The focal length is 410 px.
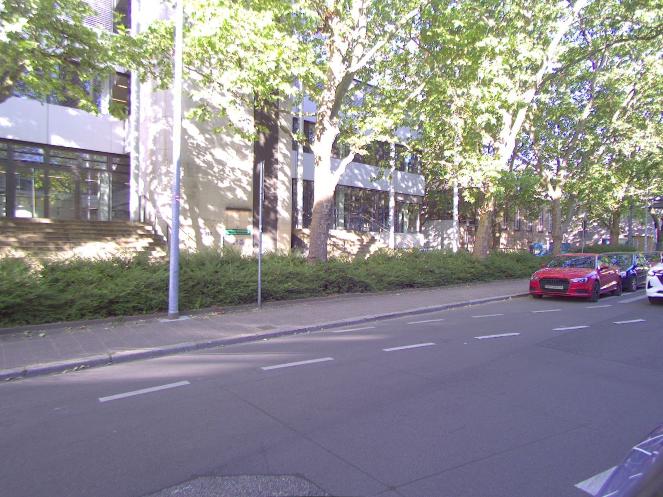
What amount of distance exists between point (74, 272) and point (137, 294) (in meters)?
1.23

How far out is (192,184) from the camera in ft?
54.3

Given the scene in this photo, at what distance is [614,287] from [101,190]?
21402 millimetres

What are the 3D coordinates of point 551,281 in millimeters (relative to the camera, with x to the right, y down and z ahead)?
(6596, 955, 12607)

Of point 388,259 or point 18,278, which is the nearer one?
point 18,278

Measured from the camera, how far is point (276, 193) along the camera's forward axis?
1926 cm

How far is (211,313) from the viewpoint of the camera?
27.2ft

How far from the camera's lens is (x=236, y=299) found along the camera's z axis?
908 cm

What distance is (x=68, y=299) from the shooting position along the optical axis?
280 inches

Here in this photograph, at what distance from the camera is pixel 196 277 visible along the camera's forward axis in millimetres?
9082

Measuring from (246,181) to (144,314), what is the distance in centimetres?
1121

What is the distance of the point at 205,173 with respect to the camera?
1688 cm

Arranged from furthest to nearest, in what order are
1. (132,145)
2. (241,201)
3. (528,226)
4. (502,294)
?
1. (528,226)
2. (241,201)
3. (132,145)
4. (502,294)

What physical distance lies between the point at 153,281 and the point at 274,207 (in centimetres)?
1113

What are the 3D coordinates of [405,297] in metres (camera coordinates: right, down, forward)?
(2.06, 1.31, 11.67)

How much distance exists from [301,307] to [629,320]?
687cm

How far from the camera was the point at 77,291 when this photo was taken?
736cm

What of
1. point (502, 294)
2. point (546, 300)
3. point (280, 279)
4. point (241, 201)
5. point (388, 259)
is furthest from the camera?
point (241, 201)

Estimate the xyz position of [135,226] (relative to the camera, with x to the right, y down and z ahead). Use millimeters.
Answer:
(-7529, -802, 15505)

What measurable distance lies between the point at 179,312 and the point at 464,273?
10742mm

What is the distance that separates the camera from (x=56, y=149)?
21056 mm

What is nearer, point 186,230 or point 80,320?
point 80,320

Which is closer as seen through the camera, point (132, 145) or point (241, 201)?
point (132, 145)
